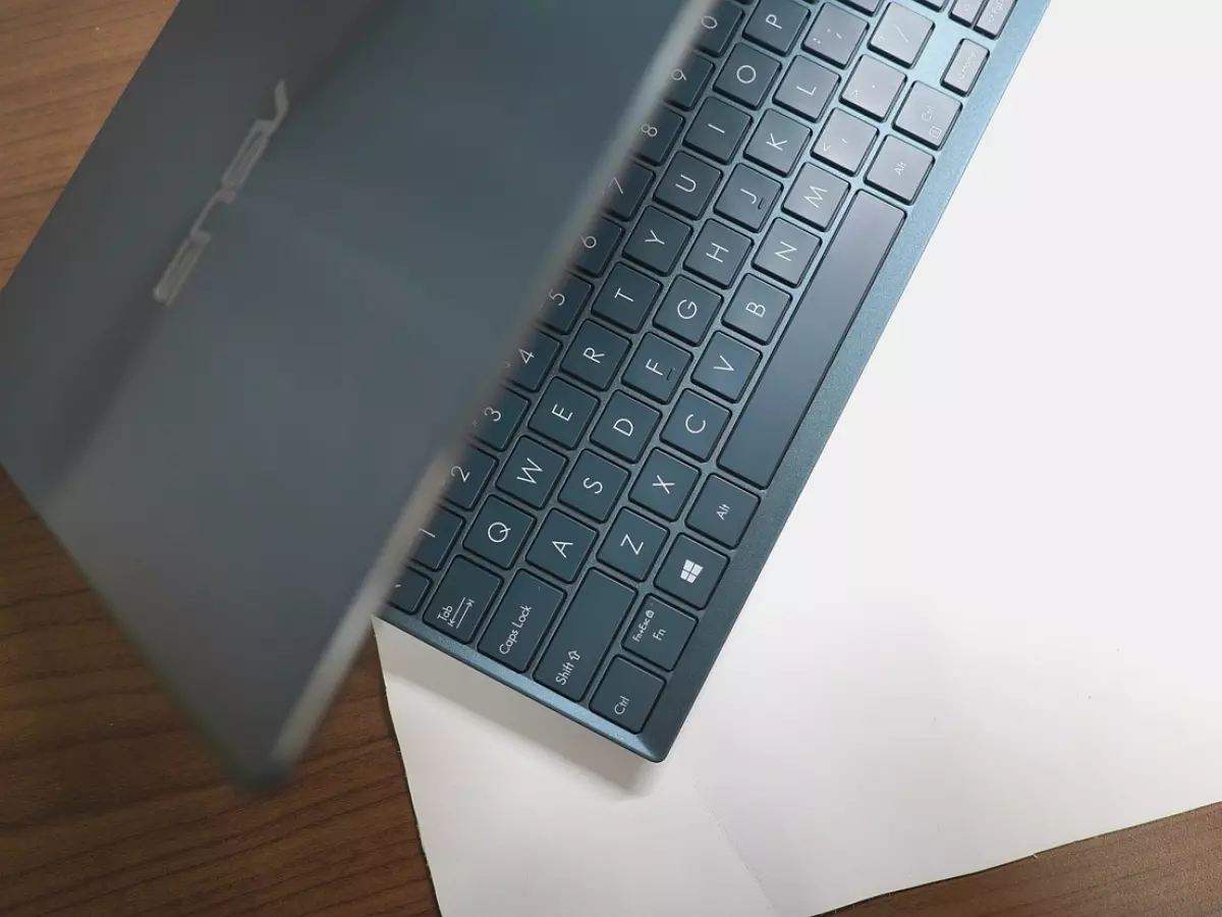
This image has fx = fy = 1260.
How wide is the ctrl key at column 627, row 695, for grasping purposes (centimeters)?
About 1.7 centimeters, judging by the image.

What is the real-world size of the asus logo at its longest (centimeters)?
It's 5.5 centimeters long.

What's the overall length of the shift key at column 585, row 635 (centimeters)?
Roughly 3.5 centimeters.

